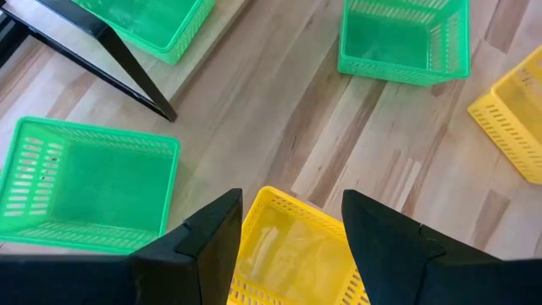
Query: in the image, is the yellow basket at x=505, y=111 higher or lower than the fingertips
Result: higher
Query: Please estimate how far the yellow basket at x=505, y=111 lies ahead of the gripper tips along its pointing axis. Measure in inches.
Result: 8.4 inches
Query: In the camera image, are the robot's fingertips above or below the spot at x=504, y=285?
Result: above
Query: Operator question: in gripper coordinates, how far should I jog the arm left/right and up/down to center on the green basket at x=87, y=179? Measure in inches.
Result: left by 8.6 inches, down by 2.9 inches
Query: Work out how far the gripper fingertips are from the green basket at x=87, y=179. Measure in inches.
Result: 11.5 inches
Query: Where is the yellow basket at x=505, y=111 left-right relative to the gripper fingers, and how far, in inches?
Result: right by 10.0 inches
